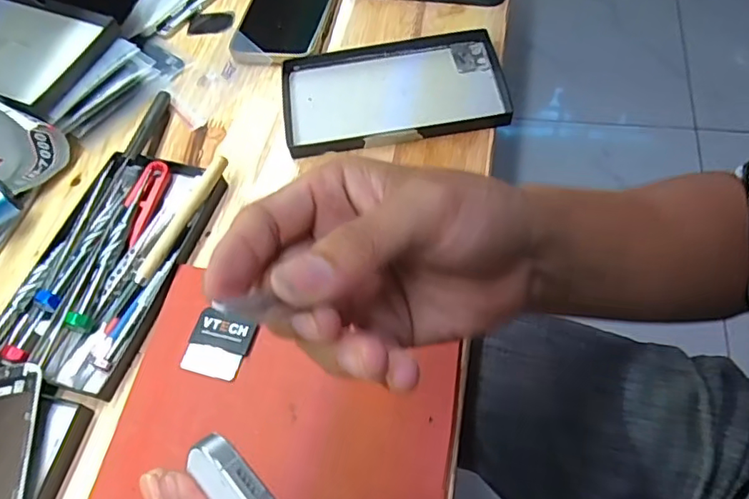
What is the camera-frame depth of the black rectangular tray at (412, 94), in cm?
45.3
